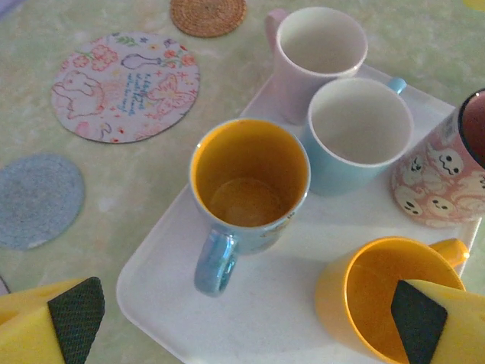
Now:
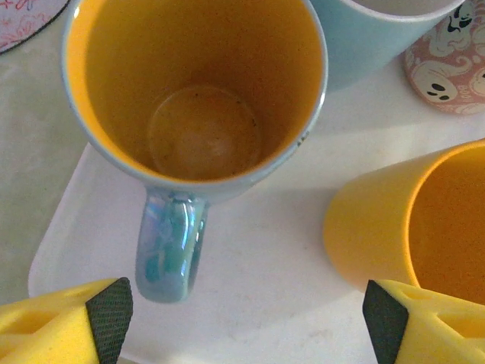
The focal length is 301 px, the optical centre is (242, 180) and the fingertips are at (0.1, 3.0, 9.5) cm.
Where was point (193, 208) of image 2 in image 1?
[232, 240]
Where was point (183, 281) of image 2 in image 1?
[217, 282]
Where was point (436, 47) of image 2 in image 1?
[406, 178]
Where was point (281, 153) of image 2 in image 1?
[282, 217]
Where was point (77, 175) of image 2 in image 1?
[164, 217]
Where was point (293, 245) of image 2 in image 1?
[292, 297]
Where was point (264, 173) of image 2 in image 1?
[272, 227]
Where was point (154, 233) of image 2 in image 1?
[211, 248]
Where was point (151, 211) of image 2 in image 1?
[212, 237]
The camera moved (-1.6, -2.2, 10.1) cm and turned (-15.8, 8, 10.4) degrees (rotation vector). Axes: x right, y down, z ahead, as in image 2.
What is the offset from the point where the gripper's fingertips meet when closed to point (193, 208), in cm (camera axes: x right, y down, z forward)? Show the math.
In image 1: (232, 240)
Lens distortion: small
Without the rotation = (232, 240) rotated by (15.8, -8, -10.4) degrees = (193, 161)
Parallax in y = 161 - 208 = -47 px
Pixels from centre = 161 - 180 = -19 px
Depth = (focal length * move down - pixels from centre * move ahead) / parallax = (301 * (-2.2) - (-19) * 10.1) / (-47) = (-662.2 - (-191.9)) / (-47) = -470.3 / (-47) = 10.0 cm
Right of the camera = (x - centre x) * depth / focal length = (193 - 242) * 10.0 / 301 = -1.6 cm
Down from the camera = (y - centre y) * depth / focal length = (208 - 180) * 10.0 / 301 = 0.9 cm
From the fingertips = (right, down, depth) - fingertips = (-1.6, 0.9, 10.0) - (0.1, 3.0, 9.5) = (-1.7, -2.1, 0.5) cm
Is that point where the fingertips would close? maybe
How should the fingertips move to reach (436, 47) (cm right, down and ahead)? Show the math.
In image 1: (406, 178)
Lens distortion: small
Without the rotation = (406, 178) rotated by (15.8, -8, -10.4) degrees = (352, 70)
Parallax in x = 352 - 436 = -84 px
Pixels from centre = 352 - 242 = 110 px
Depth = (focal length * move right - pixels from centre * move ahead) / parallax = (301 * (-1.6) - 110 * 10.1) / (-84) = (-481.6 - 1111) / (-84) = -1592.6 / (-84) = 19.0 cm
Right of the camera ≈ 12.4 cm
Down from the camera ≈ -8.5 cm
From the fingertips = (right, down, depth) - fingertips = (12.4, -8.5, 19.0) - (0.1, 3.0, 9.5) = (12.3, -11.5, 9.5) cm
Is that point where the fingertips would close? no
